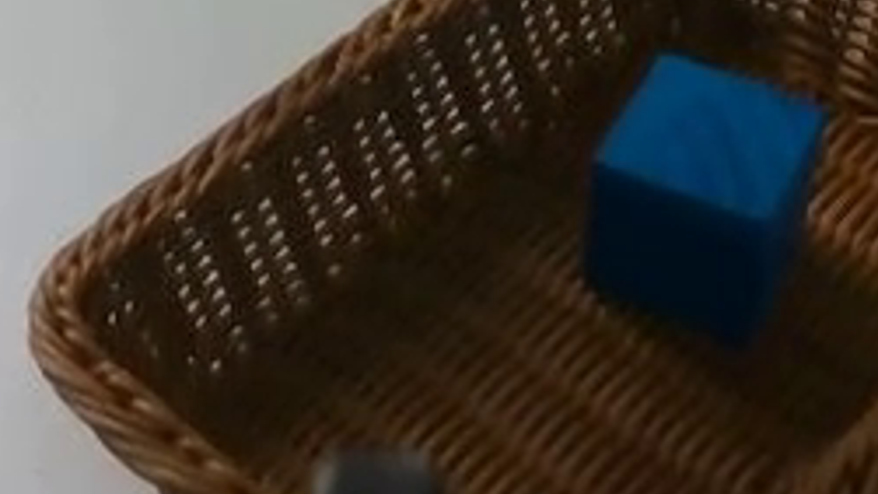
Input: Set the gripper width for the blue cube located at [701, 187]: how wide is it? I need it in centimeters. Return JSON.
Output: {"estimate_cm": 5.7}
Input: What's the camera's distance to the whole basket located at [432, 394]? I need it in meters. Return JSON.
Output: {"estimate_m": 0.588}
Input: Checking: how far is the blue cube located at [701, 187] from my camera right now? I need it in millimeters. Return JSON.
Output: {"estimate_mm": 570}
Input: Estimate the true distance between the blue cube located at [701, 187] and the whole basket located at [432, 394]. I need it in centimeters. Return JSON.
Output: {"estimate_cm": 9.4}
